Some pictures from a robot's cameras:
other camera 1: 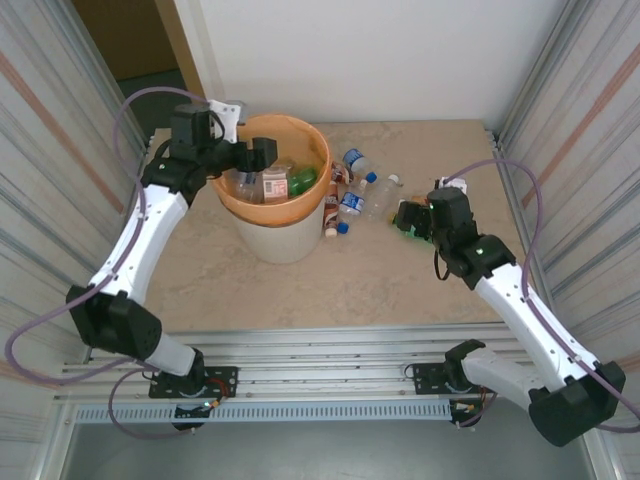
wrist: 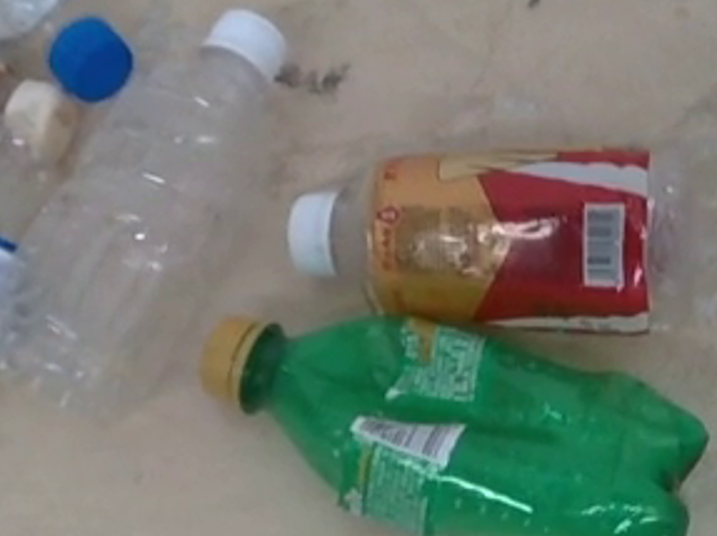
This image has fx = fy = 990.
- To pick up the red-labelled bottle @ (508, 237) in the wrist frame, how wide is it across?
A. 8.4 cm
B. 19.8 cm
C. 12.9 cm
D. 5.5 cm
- D
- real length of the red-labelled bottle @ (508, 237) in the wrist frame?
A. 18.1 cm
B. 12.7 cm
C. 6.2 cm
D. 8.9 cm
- B
